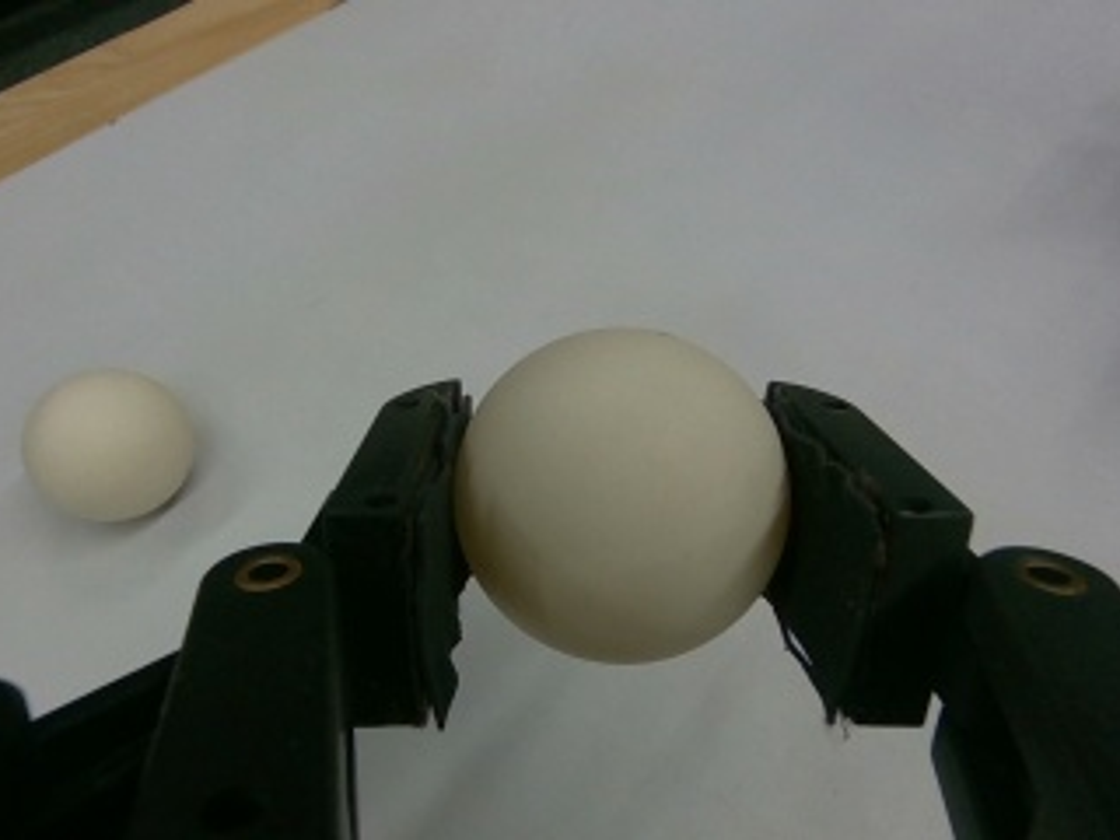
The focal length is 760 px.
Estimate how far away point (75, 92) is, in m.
0.357
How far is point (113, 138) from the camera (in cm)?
30.5
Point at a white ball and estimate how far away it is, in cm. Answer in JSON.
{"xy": [106, 435], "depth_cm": 18.5}
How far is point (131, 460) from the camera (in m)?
0.188
